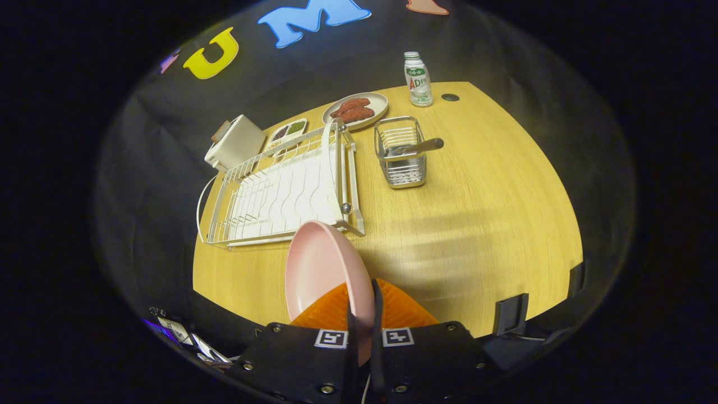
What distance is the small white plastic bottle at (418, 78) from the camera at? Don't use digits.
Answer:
Thirty-two centimetres.
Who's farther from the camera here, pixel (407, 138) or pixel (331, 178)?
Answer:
Pixel (407, 138).
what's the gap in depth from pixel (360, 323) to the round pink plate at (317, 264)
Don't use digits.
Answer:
Fourteen centimetres.
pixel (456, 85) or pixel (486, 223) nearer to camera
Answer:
Pixel (486, 223).
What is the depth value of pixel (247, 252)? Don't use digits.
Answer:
Thirty-six centimetres.
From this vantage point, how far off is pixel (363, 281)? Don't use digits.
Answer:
Eleven centimetres.
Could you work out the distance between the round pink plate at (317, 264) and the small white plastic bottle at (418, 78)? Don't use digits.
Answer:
Forty-nine centimetres.
